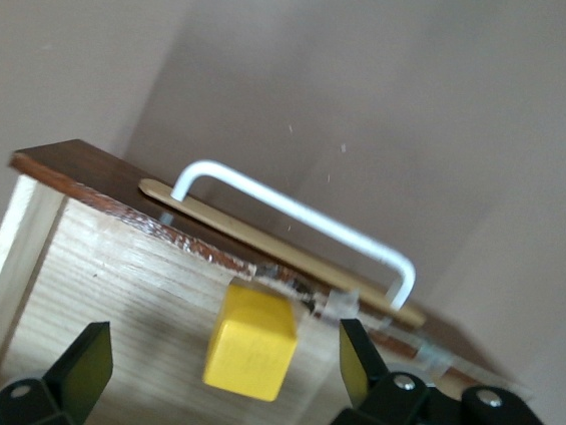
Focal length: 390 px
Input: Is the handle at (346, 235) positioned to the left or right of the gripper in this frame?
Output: right
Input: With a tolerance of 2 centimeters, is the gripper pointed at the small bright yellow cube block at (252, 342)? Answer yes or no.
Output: no
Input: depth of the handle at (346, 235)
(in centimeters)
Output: 23.7
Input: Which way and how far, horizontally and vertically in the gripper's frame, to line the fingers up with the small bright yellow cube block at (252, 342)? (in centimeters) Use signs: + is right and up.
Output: [1.2, -4.1]
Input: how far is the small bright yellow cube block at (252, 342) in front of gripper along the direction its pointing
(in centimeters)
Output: 6.3
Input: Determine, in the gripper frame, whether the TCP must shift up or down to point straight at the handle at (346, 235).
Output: up
